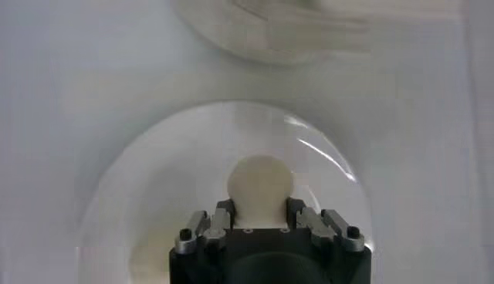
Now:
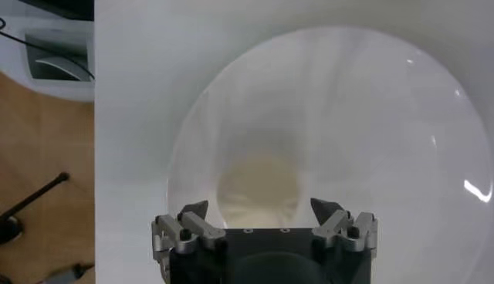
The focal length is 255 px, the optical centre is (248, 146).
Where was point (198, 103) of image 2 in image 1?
[101, 185]
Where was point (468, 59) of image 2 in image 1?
[336, 113]
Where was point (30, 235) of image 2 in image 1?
out of view
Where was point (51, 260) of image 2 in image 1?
out of view
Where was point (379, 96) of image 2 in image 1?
[268, 154]
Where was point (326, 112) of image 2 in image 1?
[225, 174]
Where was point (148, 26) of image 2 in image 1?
[48, 119]
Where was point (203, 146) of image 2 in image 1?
[112, 224]
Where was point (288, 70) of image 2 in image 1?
[183, 144]
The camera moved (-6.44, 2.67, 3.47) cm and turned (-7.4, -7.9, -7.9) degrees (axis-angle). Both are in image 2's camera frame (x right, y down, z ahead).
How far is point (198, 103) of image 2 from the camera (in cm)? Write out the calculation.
Match in image 1: (101, 185)
Lens distortion: small
Without the rotation = (101, 185) rotated by (7.4, 7.9, 7.9) degrees = (144, 134)
Disparity in x = 144 - 198 = -54 px
Pixels from centre = 144 - 248 = -104 px
Depth = (focal length * move right - pixels from centre * move ahead) / disparity = (255 * (-6.44) - (-104) * 3.47) / (-54) = (-1642.2 - (-360.88)) / (-54) = -1281.32 / (-54) = 23.7 cm
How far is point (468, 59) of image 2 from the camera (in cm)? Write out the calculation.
Match in image 1: (336, 113)
Lens distortion: small
Without the rotation = (336, 113) rotated by (7.4, 7.9, 7.9) degrees = (387, 92)
Disparity in x = 387 - 468 = -81 px
Pixels from centre = 387 - 248 = 139 px
Depth = (focal length * move right - pixels from centre * move ahead) / disparity = (255 * (-6.44) - 139 * 3.47) / (-81) = (-1642.2 - 482.33) / (-81) = -2124.53 / (-81) = 26.2 cm
